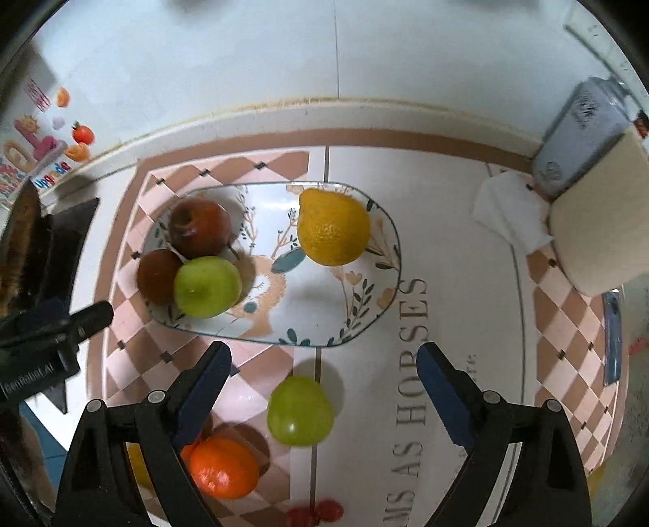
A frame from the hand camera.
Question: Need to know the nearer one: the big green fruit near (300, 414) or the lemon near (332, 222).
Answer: big green fruit

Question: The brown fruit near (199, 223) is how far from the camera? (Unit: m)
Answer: 0.20

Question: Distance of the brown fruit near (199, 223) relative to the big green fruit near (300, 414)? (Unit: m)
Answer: 0.18

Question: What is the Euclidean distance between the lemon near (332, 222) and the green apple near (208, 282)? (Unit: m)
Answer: 0.11

